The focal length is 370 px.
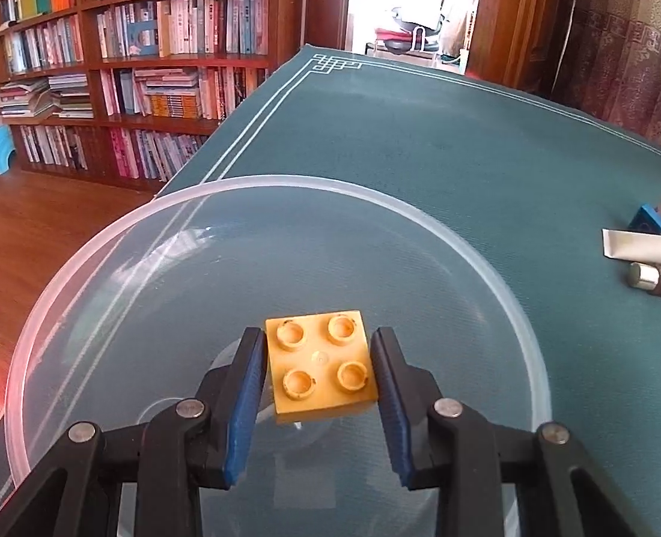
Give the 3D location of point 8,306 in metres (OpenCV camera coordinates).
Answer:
(-1.106, 0.154, 0.909)

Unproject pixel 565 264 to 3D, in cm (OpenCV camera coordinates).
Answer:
(16.6, 0.0, 22.3)

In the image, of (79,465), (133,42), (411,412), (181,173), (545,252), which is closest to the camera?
(79,465)

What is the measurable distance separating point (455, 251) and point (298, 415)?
0.113 meters

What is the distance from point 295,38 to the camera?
1019 mm

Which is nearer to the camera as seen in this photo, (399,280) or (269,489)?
(269,489)

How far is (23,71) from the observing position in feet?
3.622

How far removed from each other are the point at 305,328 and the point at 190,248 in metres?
0.111

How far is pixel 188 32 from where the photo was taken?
0.967 meters

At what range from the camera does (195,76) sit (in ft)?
3.524

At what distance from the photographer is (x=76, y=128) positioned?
4.211 feet

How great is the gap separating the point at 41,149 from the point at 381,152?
6.415 ft

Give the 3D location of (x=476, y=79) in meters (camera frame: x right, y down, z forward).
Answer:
(0.229, -0.287, 0.484)

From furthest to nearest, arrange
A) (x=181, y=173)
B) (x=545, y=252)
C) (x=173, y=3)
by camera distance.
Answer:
(x=173, y=3) → (x=181, y=173) → (x=545, y=252)

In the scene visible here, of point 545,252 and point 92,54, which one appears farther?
point 92,54

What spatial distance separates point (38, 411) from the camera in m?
0.109

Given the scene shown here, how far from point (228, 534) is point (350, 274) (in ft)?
0.461

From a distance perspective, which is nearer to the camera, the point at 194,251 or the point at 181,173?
the point at 194,251

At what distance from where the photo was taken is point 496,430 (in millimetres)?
74

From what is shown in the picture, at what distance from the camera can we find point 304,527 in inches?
4.47

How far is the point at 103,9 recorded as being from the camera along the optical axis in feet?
3.001

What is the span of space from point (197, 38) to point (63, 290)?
117.3cm

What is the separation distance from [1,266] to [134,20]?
1066 millimetres
